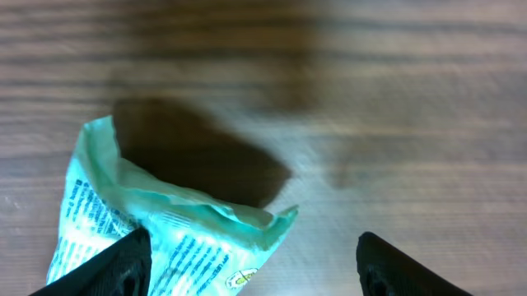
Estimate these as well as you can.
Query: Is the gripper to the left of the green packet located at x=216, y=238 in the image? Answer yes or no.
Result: No
